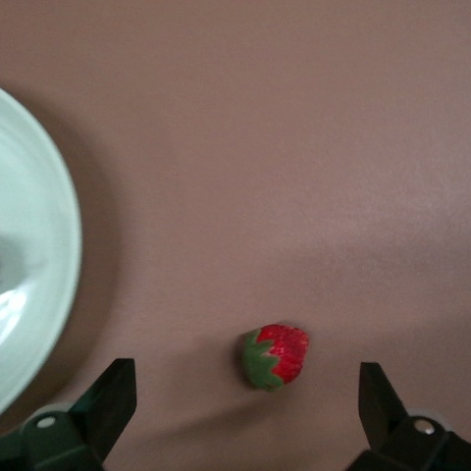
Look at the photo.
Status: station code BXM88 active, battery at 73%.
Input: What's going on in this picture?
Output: A strawberry lies on a plain brown surface between two black gripper fingers, with part of a pale, shiny plate at the left edge.
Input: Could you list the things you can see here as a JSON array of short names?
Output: ["strawberry", "plate", "gripper fingers", "brown surface"]
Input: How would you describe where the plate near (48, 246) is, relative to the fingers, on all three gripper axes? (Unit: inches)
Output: Left by 4 inches; up by 2 inches; forward by 1 inch.
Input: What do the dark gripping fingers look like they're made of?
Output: Black plastic, it seems
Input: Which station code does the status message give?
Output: BXM88
